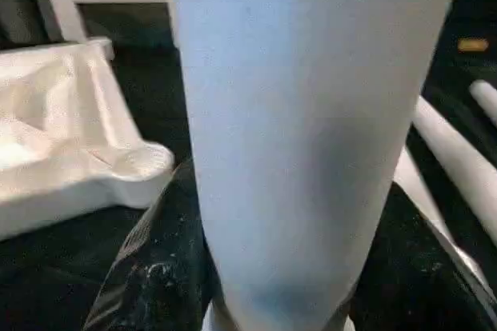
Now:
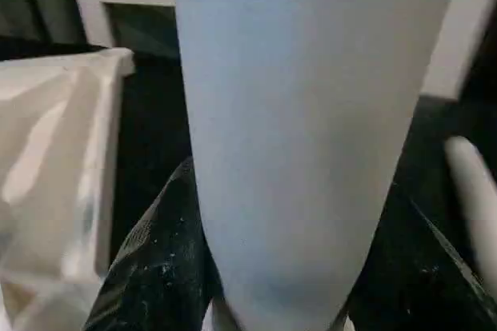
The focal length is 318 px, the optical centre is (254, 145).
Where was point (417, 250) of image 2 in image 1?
on the gripper
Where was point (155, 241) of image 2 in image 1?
on the gripper
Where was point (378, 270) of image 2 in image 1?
on the gripper
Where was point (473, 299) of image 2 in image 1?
on the gripper
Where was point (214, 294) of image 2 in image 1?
on the gripper
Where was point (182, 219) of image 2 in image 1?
on the gripper
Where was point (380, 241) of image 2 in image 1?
on the gripper
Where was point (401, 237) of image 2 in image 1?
on the gripper
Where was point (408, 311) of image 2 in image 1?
on the gripper
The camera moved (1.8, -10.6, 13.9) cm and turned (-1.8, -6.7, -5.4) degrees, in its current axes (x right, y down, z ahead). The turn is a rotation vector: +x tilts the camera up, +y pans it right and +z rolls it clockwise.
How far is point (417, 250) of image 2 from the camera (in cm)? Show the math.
In image 1: it moves with the camera, so can't triangulate
Depth: about 6.3 cm
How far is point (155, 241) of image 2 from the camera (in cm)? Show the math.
In image 1: it moves with the camera, so can't triangulate
Depth: about 6.0 cm
